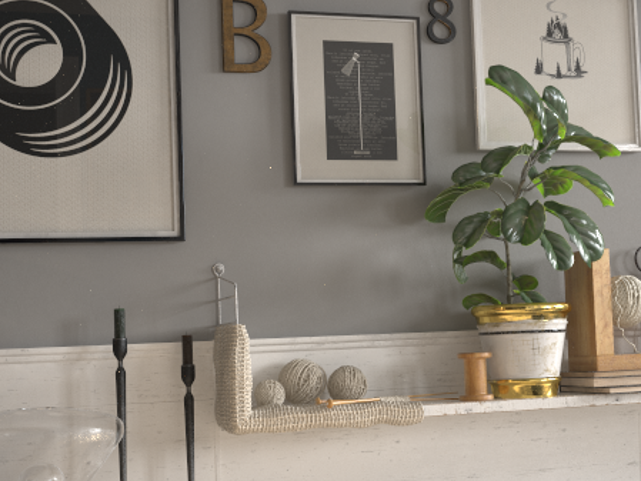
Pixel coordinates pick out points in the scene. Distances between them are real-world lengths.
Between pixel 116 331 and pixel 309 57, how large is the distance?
1008 millimetres

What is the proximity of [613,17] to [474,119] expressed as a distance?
1.98ft

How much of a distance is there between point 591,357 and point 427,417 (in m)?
0.53

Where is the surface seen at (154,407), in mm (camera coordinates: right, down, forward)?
(-468, 476, 3657)

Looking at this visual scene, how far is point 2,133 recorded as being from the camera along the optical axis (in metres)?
3.60

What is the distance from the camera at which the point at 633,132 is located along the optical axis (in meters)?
4.08

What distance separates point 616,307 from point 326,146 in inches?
39.5

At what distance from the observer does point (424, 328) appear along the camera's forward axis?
152 inches

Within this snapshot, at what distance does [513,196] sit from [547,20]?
586 mm

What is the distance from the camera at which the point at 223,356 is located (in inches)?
140

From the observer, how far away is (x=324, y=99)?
3839mm

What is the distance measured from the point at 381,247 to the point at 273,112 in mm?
524

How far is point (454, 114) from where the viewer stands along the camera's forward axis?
3.96 metres

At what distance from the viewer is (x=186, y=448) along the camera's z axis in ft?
12.0

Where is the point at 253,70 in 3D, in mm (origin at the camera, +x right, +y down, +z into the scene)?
(-196, -505, 3800)

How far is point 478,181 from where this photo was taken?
374cm

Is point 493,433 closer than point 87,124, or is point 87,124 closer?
point 87,124

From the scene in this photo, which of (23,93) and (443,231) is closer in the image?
(23,93)

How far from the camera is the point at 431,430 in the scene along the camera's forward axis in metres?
3.85

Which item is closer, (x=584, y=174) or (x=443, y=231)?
(x=584, y=174)

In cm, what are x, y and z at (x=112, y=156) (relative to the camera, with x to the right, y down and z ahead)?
(-59, -24, 367)
